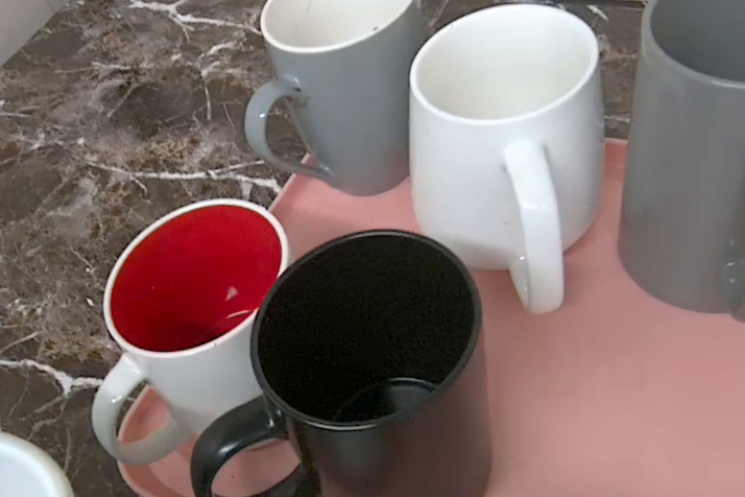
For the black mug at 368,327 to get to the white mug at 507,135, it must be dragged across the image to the right.
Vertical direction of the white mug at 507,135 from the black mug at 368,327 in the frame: up
